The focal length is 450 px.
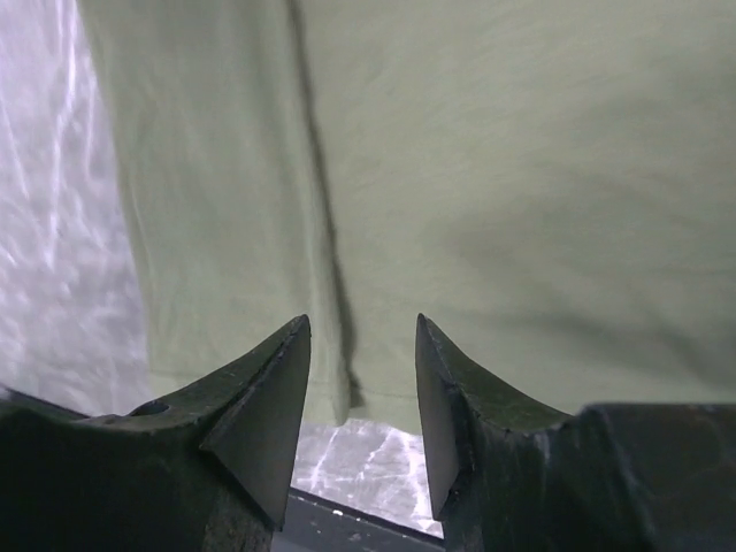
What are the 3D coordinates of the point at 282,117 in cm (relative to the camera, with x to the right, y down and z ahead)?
(-4.8, -7.9, 22.8)

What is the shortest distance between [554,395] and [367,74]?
0.168 metres

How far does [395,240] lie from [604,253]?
9.1 cm

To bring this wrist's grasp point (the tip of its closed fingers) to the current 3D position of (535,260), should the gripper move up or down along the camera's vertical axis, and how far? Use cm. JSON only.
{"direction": "up", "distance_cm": 2.4}

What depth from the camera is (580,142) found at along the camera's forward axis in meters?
0.177

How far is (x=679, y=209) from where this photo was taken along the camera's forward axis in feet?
0.552

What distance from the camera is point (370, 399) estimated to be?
24.2 cm

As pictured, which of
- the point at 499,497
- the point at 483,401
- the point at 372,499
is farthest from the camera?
the point at 372,499

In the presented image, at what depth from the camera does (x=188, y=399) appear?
3.26 inches

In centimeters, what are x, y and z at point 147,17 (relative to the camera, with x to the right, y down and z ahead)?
(-12.8, -14.2, 24.8)

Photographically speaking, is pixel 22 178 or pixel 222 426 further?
pixel 22 178

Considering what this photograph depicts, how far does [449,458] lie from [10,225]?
40.2cm

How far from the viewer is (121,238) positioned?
296 millimetres

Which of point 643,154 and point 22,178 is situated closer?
point 643,154

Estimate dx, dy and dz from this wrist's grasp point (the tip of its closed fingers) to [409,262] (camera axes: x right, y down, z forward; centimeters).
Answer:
(2.1, -2.4, 6.7)

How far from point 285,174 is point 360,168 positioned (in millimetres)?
43

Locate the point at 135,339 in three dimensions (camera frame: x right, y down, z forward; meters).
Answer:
(-0.168, 0.046, 0.311)

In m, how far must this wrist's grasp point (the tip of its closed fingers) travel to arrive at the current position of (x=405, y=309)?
0.076

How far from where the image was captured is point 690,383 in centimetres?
17.8

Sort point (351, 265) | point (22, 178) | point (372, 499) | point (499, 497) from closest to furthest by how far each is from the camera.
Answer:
point (499, 497) → point (351, 265) → point (372, 499) → point (22, 178)

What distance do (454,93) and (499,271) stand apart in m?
0.079

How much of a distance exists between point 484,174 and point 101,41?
0.242m

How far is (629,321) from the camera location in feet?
0.600

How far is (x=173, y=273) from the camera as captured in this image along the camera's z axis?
28.2 centimetres

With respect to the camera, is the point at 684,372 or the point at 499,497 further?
the point at 684,372

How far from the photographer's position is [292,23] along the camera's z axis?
215 millimetres

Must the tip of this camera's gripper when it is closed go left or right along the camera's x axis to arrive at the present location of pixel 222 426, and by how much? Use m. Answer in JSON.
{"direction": "left", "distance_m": 0.019}
